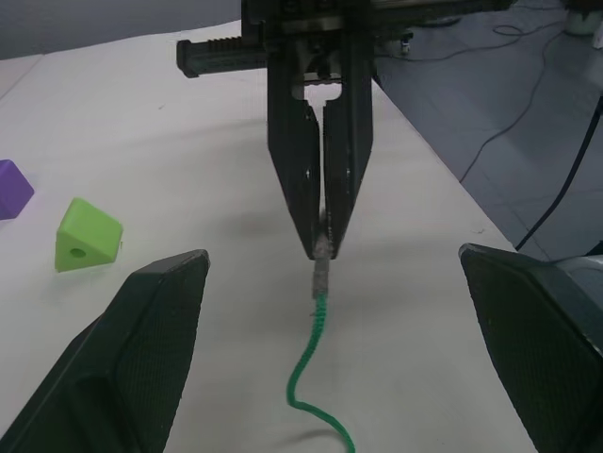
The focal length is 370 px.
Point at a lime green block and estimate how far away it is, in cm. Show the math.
Position in the image: (88, 235)
Endpoints: (56, 234), (122, 234)
Size in the image = 122 - 56 = 66 px
Physical size ≈ 3.5 cm
Distance = focal length · physical size / size in the image = 370 · 3.5 / 66 = 19.6 cm
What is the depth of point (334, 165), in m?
0.115
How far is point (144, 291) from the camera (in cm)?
7.1
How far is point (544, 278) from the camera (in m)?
0.070
